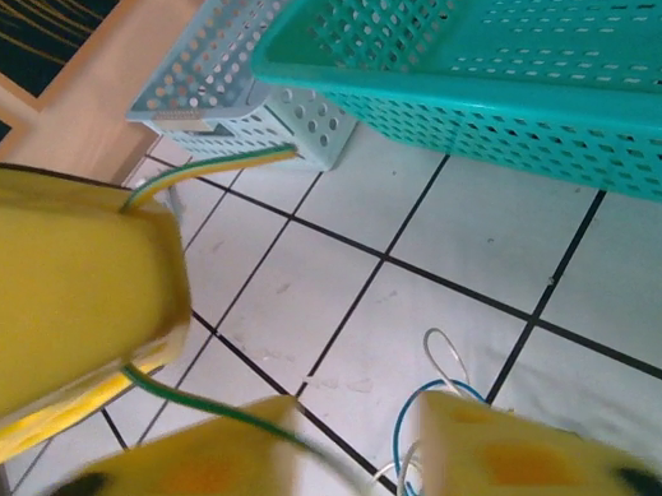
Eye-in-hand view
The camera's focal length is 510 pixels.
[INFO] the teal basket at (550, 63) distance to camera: 301 mm.
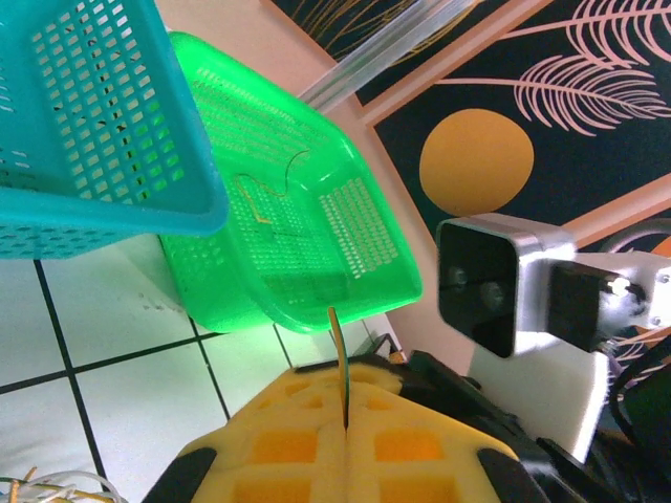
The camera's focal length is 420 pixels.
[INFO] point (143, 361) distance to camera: 276 mm.
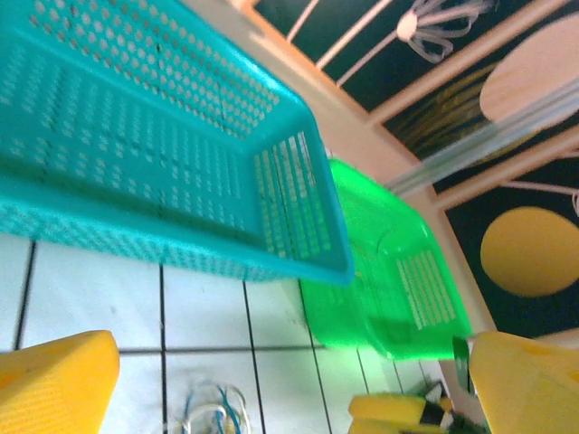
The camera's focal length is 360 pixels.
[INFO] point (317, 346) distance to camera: 436 mm.
